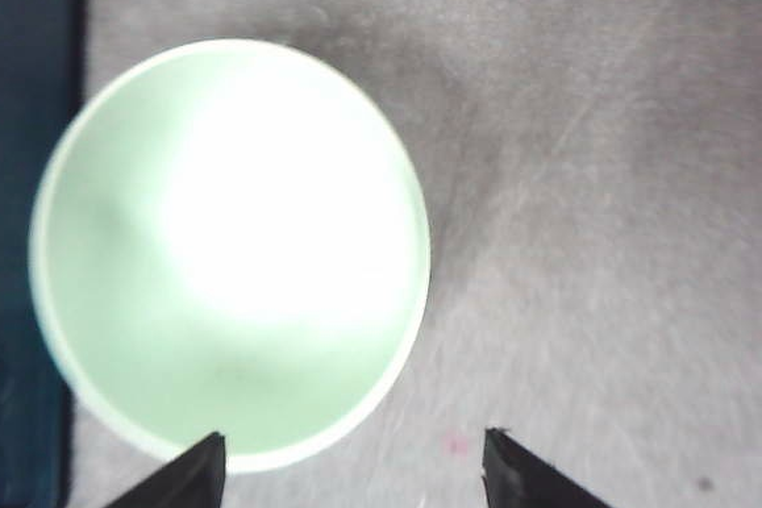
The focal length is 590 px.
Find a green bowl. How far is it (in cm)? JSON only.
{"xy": [232, 250], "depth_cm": 25.2}
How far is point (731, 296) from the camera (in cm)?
21.1
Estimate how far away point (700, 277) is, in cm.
21.3
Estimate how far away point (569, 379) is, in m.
0.23
